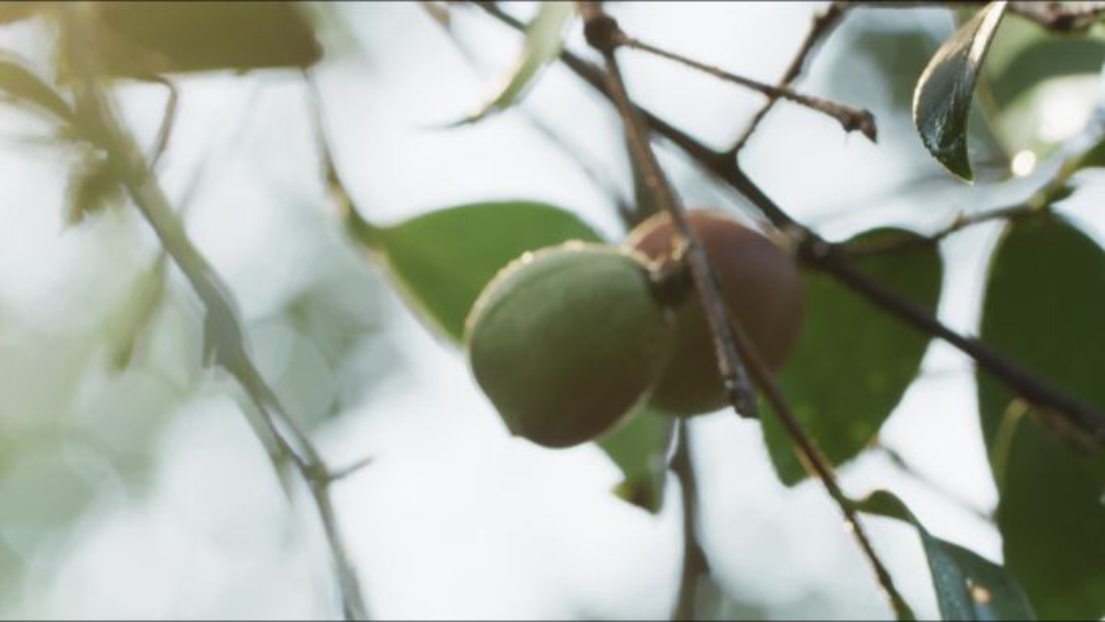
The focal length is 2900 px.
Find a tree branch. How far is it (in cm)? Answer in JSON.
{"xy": [768, 89], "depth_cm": 41.6}
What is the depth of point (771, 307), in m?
0.455
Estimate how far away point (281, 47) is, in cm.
44.6
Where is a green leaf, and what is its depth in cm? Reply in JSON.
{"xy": [853, 353], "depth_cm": 49.0}
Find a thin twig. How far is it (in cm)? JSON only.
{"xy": [818, 467], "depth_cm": 40.4}
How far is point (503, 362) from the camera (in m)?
0.425
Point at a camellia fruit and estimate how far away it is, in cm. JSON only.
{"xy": [567, 341], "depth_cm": 42.6}
